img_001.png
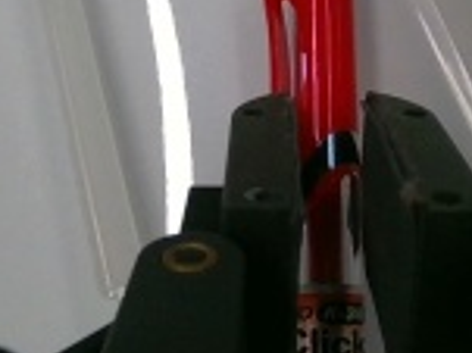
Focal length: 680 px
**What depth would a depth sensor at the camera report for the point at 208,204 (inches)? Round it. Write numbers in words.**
three inches

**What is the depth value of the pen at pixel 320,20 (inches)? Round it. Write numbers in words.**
four inches

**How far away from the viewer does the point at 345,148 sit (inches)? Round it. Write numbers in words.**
four inches

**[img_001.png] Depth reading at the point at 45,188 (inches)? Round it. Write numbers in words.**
five inches

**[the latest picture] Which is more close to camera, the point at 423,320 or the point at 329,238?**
the point at 423,320

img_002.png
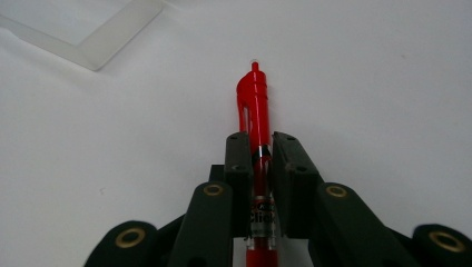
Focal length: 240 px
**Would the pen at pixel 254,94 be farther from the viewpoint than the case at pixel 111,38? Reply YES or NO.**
NO

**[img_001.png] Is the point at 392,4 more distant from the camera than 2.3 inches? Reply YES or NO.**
YES

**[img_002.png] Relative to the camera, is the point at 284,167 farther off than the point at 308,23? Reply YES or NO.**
NO

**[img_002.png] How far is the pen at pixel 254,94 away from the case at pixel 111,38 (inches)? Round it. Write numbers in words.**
four inches

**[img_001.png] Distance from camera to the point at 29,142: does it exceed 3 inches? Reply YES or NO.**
YES

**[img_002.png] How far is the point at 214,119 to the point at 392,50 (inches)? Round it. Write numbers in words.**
five inches

